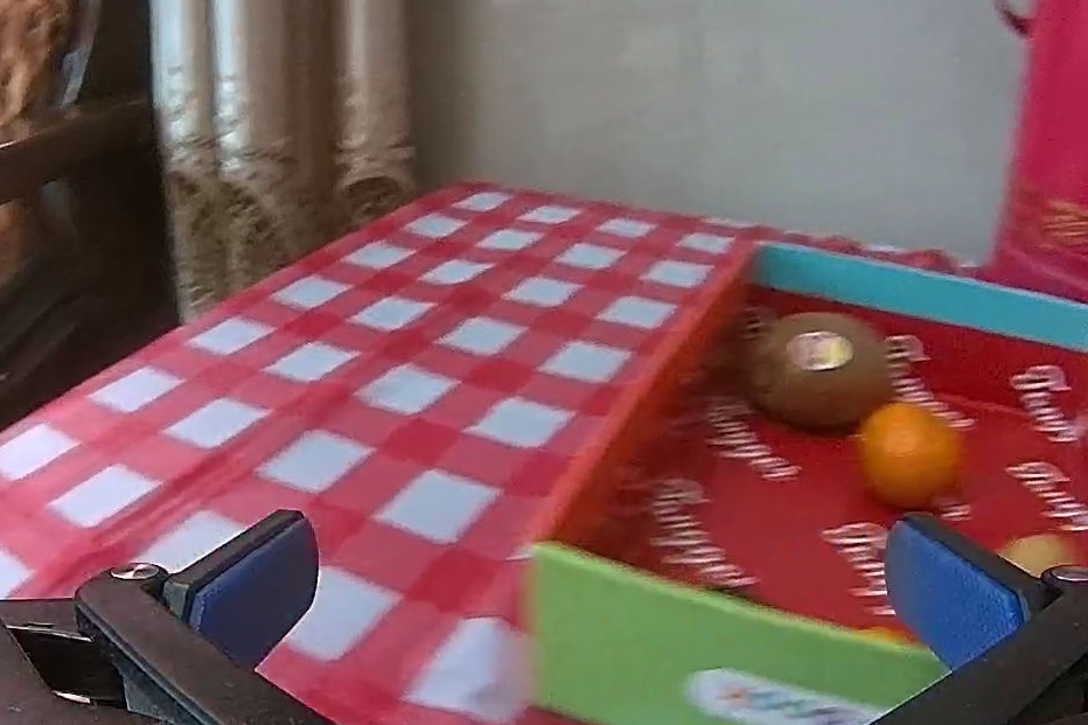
**Suppose the kiwi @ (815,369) gets nudged to the right in the picture; would it end up more centred?**
no

**Which way, left or right, should the kiwi be pushed, as seen from the camera, to bring it to the middle of the picture?**
left

